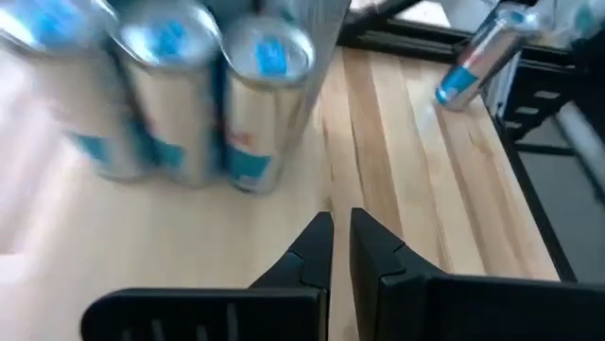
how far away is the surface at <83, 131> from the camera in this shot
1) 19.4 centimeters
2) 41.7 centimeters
1
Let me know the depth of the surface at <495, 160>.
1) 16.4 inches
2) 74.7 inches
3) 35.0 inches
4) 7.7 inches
1
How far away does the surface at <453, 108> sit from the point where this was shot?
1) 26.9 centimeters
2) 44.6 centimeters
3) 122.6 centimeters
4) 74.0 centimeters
2
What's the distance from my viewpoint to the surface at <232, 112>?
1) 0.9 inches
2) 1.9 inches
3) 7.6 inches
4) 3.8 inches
3
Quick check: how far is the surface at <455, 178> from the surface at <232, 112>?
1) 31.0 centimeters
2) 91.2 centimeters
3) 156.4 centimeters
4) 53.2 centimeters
1
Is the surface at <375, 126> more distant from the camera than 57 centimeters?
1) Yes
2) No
2
